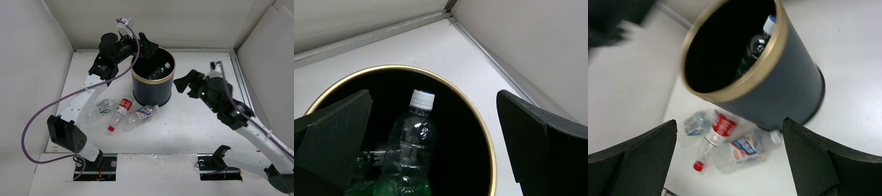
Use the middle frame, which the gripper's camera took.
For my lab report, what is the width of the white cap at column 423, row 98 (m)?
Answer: It's about 0.032 m across.
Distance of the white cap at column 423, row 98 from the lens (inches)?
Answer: I'd estimate 11.5 in.
